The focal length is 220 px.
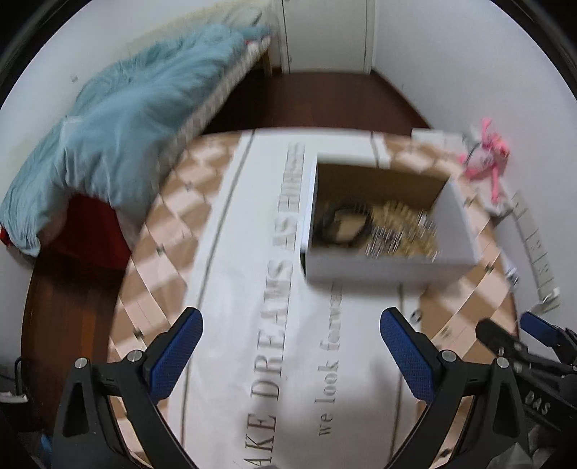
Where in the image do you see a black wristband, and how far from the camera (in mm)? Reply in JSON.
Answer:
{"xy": [343, 224], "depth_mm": 271}

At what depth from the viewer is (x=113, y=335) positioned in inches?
8.36

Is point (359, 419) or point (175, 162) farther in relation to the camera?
point (175, 162)

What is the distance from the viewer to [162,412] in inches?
6.56

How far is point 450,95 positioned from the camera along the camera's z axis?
0.719 m

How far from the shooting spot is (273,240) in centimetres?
26.9

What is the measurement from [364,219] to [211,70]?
671 millimetres

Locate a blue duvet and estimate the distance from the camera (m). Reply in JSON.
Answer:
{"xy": [126, 119], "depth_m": 0.274}

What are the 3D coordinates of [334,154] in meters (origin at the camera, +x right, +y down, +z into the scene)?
(0.074, -0.152, 0.343)

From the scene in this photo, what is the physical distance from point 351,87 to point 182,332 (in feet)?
6.699

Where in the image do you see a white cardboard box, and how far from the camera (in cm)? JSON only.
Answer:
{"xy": [458, 213], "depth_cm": 19.9}

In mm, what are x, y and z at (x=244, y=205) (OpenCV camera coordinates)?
(-63, -54, 299)

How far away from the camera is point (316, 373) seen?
0.624ft

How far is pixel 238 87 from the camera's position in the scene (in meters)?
1.616

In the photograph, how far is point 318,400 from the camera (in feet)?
0.577

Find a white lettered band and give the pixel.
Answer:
[252,289]

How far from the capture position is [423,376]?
0.200ft

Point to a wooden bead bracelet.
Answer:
(400, 217)

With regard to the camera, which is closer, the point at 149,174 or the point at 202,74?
the point at 149,174

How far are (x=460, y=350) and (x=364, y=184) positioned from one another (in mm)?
237

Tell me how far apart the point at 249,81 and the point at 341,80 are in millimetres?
867

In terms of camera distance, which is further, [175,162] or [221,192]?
[175,162]
